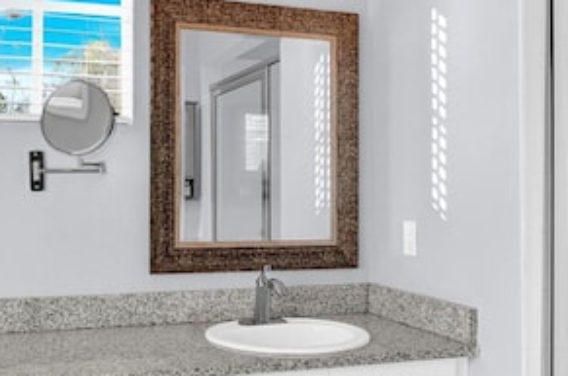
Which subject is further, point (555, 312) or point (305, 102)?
point (305, 102)

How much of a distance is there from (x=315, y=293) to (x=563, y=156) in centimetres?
98

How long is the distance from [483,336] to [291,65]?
3.51 feet

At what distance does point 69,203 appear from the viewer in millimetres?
2286

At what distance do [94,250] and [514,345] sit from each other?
1248 mm

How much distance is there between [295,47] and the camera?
259 cm

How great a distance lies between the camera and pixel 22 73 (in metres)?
2.22

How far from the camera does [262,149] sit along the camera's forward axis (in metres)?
2.50

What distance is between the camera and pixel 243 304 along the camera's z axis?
249 centimetres

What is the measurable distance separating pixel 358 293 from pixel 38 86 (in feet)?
4.25

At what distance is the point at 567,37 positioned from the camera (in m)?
1.93

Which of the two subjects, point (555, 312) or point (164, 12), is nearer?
point (555, 312)

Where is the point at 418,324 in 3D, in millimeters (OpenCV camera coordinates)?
(417, 430, 2416)

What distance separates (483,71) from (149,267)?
117 centimetres

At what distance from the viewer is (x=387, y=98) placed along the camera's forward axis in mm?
2611

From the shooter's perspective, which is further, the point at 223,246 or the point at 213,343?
the point at 223,246

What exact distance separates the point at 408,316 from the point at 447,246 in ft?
0.96

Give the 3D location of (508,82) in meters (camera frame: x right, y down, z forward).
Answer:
(0.59, -0.28, 2.06)

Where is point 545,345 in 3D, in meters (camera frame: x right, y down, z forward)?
(0.66, 0.40, 1.98)

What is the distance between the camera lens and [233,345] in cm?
204

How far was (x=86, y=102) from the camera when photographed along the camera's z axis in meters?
2.23
